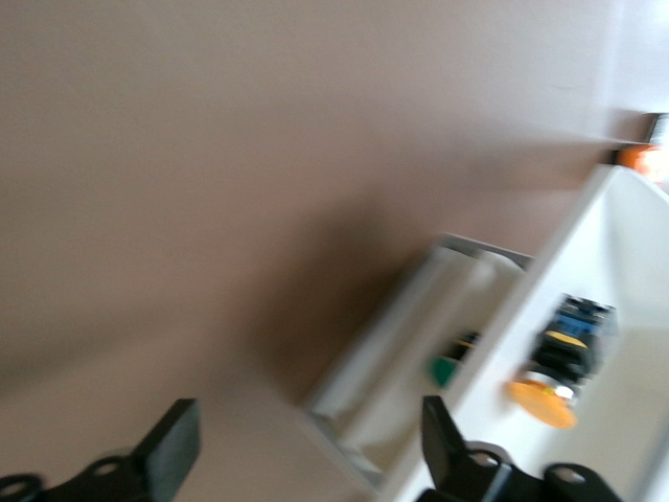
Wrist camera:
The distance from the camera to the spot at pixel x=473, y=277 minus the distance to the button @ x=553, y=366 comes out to 16.5 cm.
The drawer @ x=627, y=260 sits 33.3 cm from the camera.
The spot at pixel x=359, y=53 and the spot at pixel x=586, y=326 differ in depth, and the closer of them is the spot at pixel x=586, y=326.
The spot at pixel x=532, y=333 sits 27.2 cm from the camera.
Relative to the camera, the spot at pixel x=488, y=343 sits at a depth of 24.3 cm.
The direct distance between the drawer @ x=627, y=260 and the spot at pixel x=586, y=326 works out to 8.9 cm.
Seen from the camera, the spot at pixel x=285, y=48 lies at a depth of 33.0 cm.
